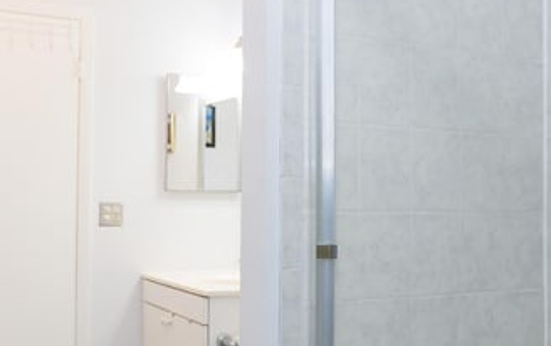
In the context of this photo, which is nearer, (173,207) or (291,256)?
(291,256)

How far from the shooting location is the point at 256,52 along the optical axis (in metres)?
1.51

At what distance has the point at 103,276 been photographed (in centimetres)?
290

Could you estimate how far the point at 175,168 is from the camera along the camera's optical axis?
306 centimetres

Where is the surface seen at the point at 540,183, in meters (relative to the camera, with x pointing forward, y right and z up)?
(1.77, 0.69, -0.03)

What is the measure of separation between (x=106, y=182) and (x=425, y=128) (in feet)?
5.81

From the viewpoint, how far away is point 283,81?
1.46m

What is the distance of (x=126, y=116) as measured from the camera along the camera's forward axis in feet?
9.82

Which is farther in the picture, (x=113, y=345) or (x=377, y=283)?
(x=113, y=345)

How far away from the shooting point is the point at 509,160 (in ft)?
5.69

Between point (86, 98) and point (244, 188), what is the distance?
64.1 inches

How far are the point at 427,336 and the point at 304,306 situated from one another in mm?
339

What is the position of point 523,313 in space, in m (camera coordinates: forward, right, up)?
(1.73, 0.64, -0.37)

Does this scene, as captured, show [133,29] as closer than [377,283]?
No

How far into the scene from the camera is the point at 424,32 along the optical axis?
1.62 meters

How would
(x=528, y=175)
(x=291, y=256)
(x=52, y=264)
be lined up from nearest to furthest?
(x=291, y=256) < (x=528, y=175) < (x=52, y=264)

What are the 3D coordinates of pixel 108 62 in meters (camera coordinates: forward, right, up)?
(2.96, -0.81, 0.54)

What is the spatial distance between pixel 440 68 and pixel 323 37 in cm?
34

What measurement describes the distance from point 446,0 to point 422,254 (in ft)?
2.10

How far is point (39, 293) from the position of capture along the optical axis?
277 centimetres

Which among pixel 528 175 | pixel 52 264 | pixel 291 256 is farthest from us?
pixel 52 264

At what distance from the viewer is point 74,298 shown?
2.84 m

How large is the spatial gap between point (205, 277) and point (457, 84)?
159cm
